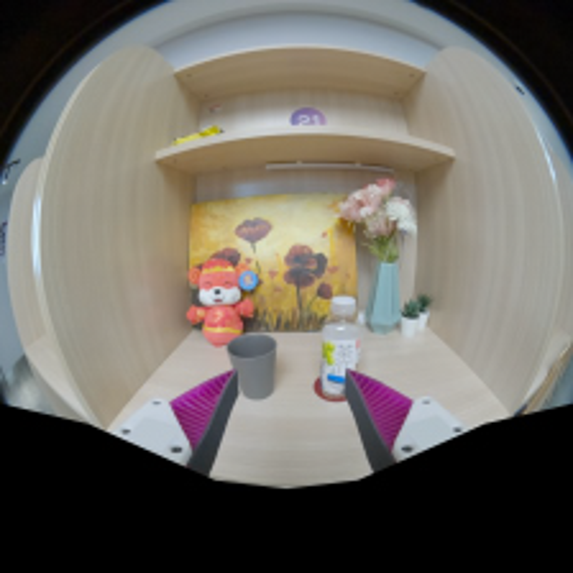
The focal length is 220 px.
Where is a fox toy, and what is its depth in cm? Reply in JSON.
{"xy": [218, 282], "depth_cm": 54.6}
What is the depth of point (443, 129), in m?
0.359
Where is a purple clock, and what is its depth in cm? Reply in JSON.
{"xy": [305, 116], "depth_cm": 58.1}
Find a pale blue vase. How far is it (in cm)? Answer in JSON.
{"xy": [382, 310], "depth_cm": 56.7}
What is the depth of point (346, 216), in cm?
53.6
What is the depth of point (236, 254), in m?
0.638
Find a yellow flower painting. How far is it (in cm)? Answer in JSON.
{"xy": [300, 249], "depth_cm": 62.4}
